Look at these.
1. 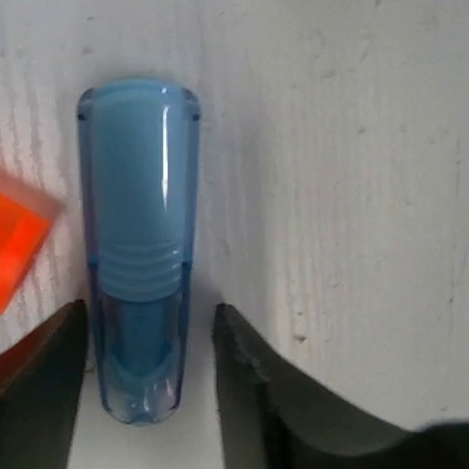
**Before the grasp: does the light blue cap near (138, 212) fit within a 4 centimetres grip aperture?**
Yes.

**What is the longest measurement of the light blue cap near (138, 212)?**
around 8.2 centimetres

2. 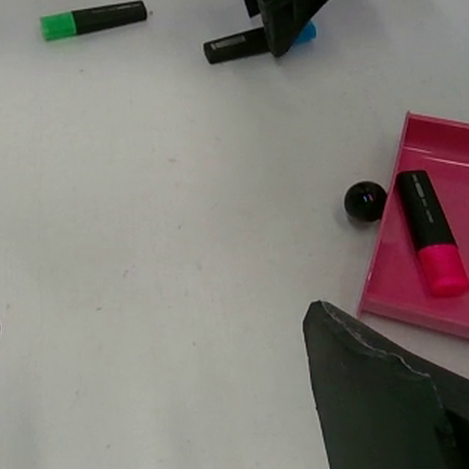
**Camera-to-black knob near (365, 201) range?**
I'd estimate 41.4 centimetres.

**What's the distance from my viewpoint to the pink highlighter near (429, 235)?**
40.4 centimetres, roughly.

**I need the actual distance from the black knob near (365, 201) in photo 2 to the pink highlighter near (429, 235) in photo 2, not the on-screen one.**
4.9 centimetres or so.

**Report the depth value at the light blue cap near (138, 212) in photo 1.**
Close to 12.5 centimetres.

